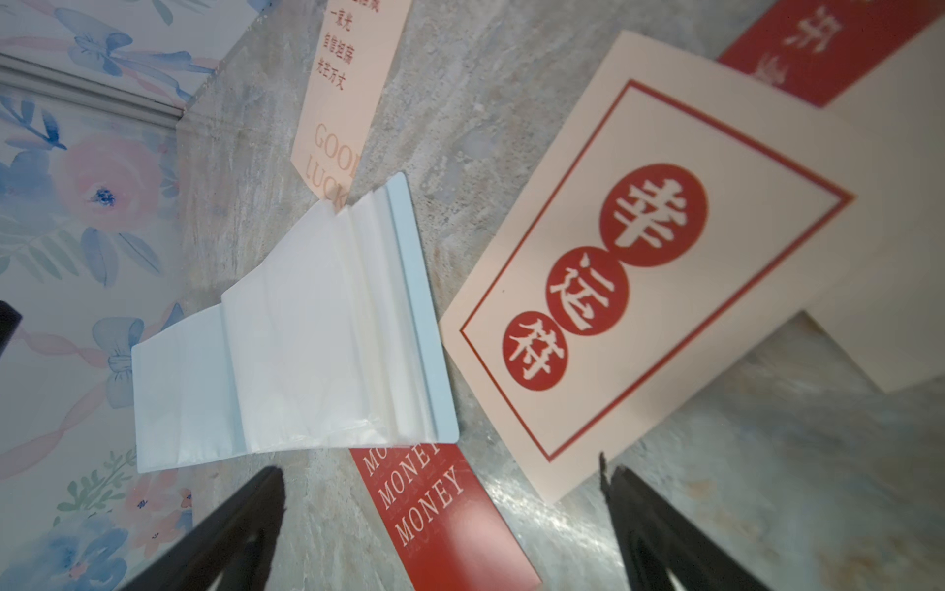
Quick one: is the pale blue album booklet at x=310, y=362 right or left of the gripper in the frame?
left
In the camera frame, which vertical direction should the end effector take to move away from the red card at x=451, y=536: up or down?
up
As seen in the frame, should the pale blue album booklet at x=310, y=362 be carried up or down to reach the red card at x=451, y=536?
down
